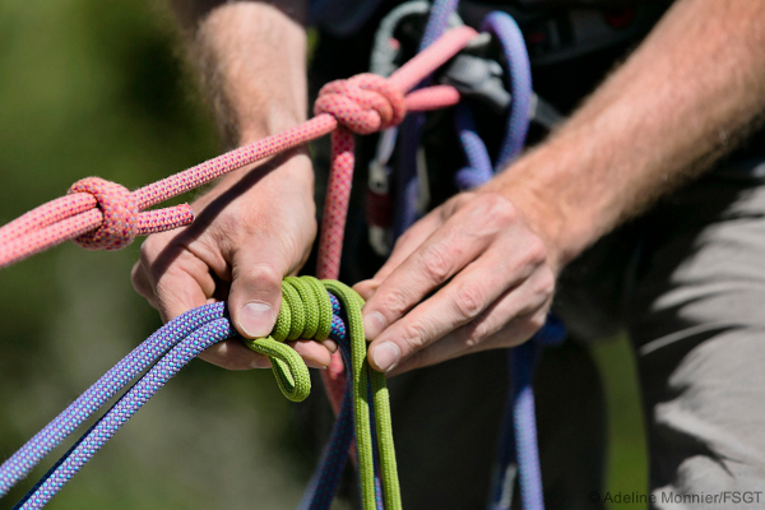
> Quick one: depth of the knot in rope at pixel (x=295, y=327)?
(1) 28.0 cm (2) 43.4 cm
(2) 43.4 cm
> Quick one: depth of the pink rope knot at pixel (x=362, y=103)?
(1) 48.1 cm (2) 92.7 cm
(1) 48.1 cm
> Quick one: depth of point (x=462, y=112)?
(1) 34.5 cm (2) 54.6 cm
(2) 54.6 cm
> Quick one: depth of point (x=695, y=45)?
(1) 49.6 cm (2) 74.6 cm
(1) 49.6 cm
> Quick one: depth of point (x=668, y=371)?
(1) 245.6 cm (2) 540.2 cm (3) 50.8 cm (4) 111.6 cm
(3) 50.8 cm
> Quick one: depth of point (x=412, y=134)?
(1) 580.4 cm (2) 55.1 cm (3) 264.8 cm (4) 120.8 cm
(2) 55.1 cm
